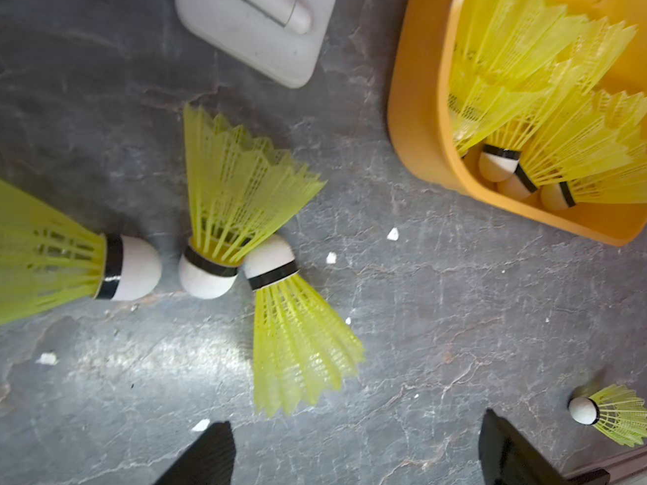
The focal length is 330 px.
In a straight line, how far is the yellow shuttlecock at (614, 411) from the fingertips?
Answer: about 0.431 metres
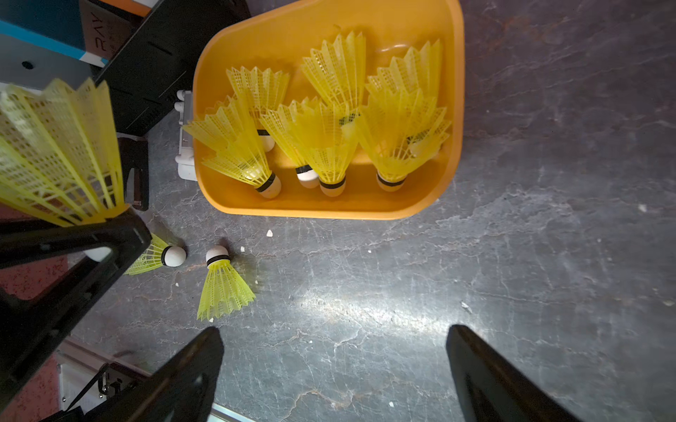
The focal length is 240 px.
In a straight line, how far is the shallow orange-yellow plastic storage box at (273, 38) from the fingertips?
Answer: about 0.245 metres
